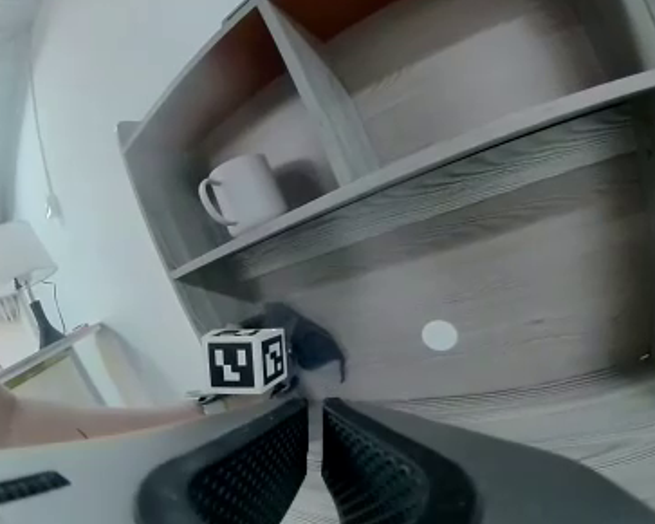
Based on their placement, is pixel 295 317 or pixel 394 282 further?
pixel 295 317

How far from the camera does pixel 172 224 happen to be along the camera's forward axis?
0.394 m

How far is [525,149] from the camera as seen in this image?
24.1 cm

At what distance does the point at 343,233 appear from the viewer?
0.368 meters

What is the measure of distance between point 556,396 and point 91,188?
1209 mm

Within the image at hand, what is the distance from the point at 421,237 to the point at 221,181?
0.854ft

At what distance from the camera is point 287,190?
400mm

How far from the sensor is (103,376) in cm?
115.1

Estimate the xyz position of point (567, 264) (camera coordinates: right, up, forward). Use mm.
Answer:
(288, -2, 266)

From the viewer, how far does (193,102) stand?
12.49 inches

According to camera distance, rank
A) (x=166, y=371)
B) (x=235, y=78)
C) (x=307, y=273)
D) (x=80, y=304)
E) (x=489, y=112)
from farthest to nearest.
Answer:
(x=80, y=304) > (x=166, y=371) > (x=307, y=273) > (x=235, y=78) > (x=489, y=112)

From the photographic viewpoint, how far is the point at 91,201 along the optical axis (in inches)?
27.52

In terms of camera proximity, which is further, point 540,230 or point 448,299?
point 448,299

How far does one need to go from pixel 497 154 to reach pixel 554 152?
0.212 ft

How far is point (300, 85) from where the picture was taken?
21.2 cm

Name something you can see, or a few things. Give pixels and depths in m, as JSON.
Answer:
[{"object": "mug", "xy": [240, 192], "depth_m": 0.317}]

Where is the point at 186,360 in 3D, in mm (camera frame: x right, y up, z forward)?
(-396, -277, 687)

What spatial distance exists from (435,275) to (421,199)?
4.00 inches
